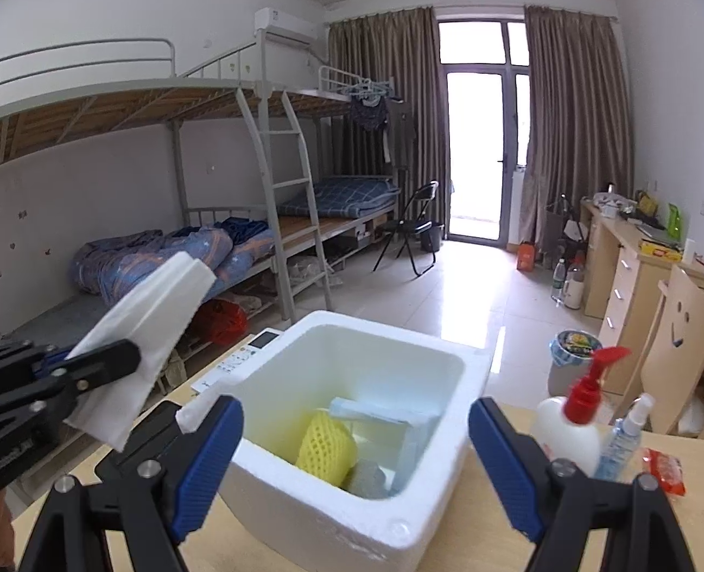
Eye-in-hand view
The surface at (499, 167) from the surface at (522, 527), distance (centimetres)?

I get 366.8cm.

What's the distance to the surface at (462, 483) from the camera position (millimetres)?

Depth: 292mm.

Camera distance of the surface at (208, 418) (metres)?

About 0.094m.

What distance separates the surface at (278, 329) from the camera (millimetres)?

Looks like 2028mm.

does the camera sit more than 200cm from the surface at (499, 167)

yes

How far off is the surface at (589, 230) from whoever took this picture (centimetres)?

It's roughly 222.4cm from the lens.

